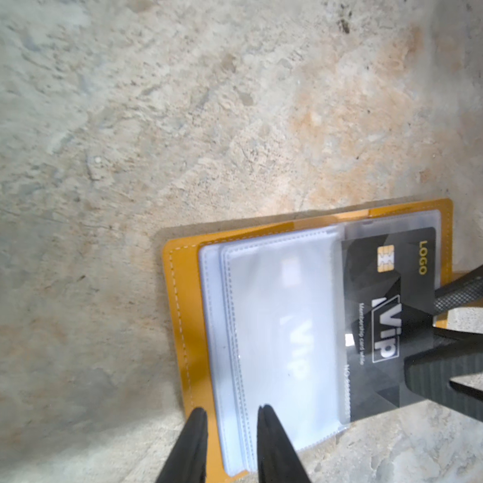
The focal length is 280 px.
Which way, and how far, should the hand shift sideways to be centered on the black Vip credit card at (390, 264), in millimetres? Approximately 73 mm right.
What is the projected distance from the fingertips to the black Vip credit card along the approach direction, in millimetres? The black Vip credit card: 52 mm.
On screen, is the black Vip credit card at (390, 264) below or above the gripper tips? The black Vip credit card at (390, 264) appears above the gripper tips in the picture.
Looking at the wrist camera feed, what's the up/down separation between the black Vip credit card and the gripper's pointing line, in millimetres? I'd say 27 mm up.
